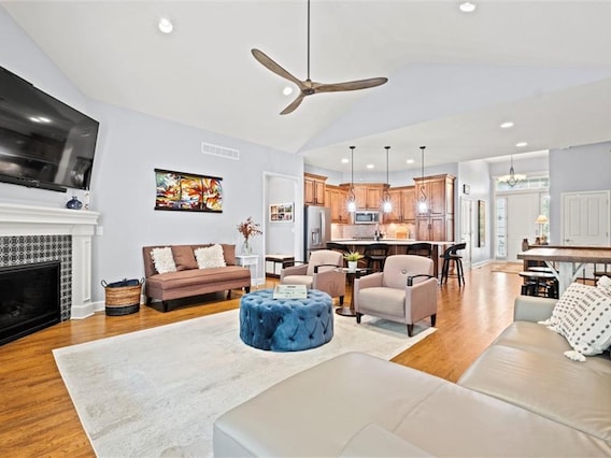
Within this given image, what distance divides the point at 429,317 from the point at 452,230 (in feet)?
15.7

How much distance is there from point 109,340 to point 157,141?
3.25 meters

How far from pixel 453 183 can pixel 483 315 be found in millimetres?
4829

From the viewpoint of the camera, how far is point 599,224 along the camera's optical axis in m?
6.83

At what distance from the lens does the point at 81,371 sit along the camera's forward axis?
2.69m

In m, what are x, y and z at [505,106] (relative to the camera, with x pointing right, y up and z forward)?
(2.77, 1.70, 4.52)

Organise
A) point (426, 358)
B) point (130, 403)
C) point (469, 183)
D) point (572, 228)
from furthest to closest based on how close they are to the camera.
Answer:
point (469, 183) > point (572, 228) > point (426, 358) > point (130, 403)

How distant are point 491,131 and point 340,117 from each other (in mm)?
2698

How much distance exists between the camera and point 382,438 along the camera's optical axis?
0.97m

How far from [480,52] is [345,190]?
19.0ft

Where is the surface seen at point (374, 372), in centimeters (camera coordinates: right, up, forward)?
(35, -73, 164)

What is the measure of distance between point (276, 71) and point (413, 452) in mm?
3017

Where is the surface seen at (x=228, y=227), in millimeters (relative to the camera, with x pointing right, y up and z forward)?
(-1509, 36, 6324)

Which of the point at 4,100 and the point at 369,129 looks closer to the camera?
the point at 4,100

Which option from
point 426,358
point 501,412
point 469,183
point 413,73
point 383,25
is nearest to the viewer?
point 501,412

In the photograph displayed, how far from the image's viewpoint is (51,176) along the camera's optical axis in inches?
149

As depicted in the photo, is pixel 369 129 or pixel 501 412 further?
pixel 369 129

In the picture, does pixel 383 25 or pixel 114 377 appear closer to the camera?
pixel 114 377

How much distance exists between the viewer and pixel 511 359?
6.15 ft

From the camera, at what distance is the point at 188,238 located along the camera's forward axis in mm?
5727

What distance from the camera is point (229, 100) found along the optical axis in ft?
17.3

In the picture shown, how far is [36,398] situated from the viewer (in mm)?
2278

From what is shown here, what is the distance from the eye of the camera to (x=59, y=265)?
4.07 meters
